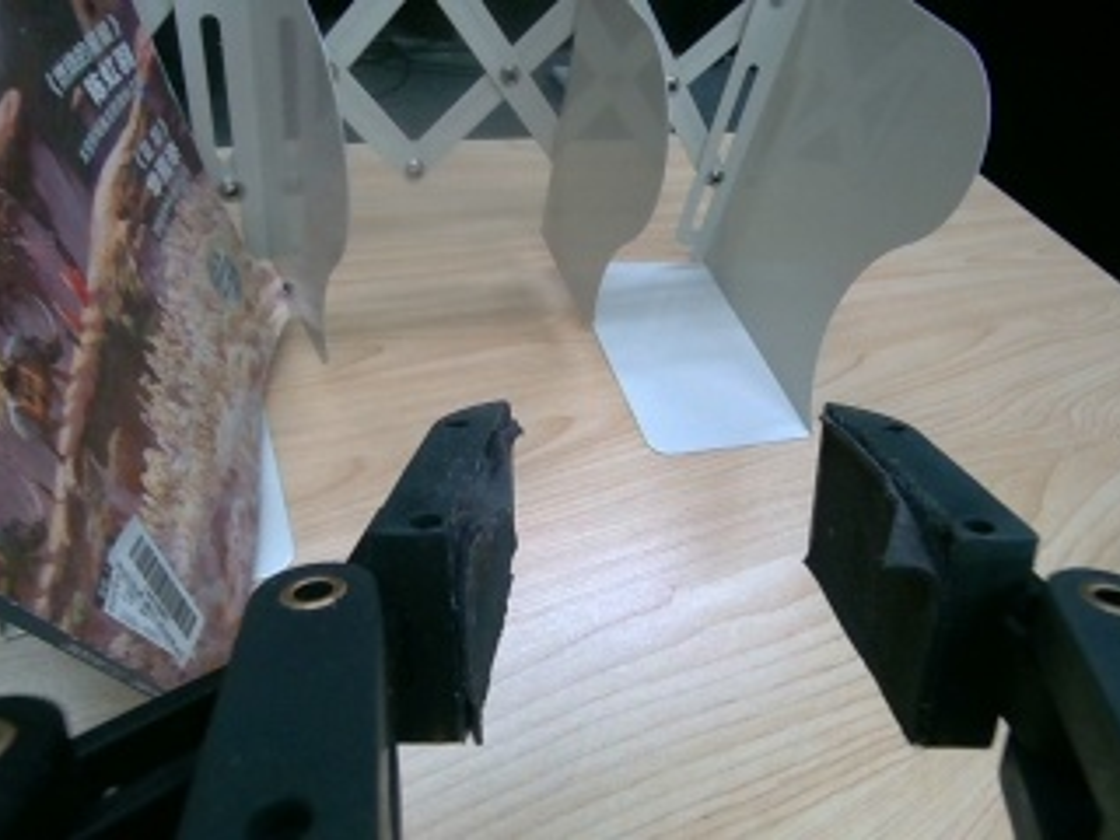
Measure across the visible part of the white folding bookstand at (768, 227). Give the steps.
Physical span ~ 17.9 cm
Edge pixels: (544, 227), (936, 227)
Apparent span = 936 - 544 = 392 px
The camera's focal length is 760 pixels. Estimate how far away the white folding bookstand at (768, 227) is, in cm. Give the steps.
Distance = focal length * physical span / apparent span = 760 * 17.9 / 392 = 34.7 cm
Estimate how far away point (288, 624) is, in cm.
6.3
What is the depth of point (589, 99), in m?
0.317
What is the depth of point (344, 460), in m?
0.297
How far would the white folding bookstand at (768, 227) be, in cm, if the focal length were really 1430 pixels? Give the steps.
Distance = focal length * physical span / apparent span = 1430 * 17.9 / 392 = 65.3 cm
